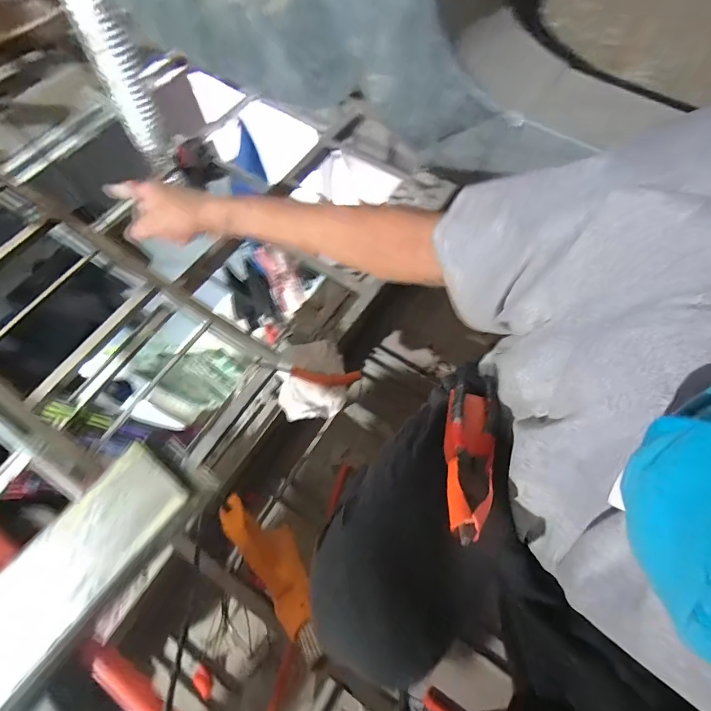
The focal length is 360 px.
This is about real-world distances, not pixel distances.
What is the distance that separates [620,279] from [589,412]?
8.7 cm

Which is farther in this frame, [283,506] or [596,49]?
[283,506]

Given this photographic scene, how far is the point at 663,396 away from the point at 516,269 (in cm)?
12.3

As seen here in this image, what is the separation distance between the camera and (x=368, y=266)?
0.426m

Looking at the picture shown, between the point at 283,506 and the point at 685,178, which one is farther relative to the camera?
the point at 283,506

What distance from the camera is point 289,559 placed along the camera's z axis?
605mm

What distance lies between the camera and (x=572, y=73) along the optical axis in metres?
0.560

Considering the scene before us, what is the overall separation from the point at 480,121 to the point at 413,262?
33.5 centimetres

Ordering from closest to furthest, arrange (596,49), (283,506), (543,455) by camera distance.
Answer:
(543,455) < (596,49) < (283,506)

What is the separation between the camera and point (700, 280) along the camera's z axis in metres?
0.160

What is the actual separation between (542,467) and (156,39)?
129.0cm

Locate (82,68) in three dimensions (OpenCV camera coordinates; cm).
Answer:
(-121.0, -127.5, 159.8)

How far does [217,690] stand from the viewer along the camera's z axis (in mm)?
827

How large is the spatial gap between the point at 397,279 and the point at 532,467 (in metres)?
0.243

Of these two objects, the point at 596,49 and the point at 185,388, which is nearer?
the point at 596,49

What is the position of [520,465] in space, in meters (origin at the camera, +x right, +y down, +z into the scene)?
(0.141, 0.094, 0.308)

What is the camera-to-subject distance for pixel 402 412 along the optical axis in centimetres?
104.8

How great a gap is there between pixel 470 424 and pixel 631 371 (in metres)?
0.217

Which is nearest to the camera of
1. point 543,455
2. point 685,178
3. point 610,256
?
point 685,178

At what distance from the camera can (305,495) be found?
94.3 cm

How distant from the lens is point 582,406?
229mm

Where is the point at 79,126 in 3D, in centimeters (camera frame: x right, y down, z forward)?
(-129.7, -107.8, 169.5)

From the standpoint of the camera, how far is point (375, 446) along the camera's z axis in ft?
3.237
